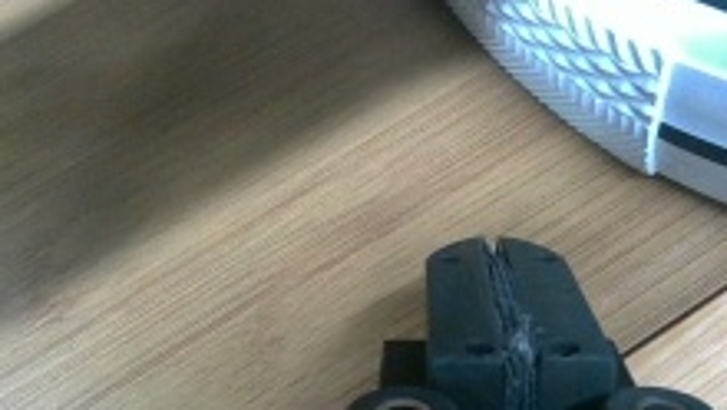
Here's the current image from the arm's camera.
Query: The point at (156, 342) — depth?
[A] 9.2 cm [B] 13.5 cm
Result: [B]
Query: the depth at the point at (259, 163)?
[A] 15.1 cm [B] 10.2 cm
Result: [A]
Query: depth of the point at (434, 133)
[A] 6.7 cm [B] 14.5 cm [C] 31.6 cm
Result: [B]
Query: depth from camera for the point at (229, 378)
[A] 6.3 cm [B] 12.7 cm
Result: [B]
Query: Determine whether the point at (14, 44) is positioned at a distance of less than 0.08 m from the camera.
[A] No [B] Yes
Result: [A]
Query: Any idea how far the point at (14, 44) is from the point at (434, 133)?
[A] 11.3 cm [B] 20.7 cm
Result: [A]
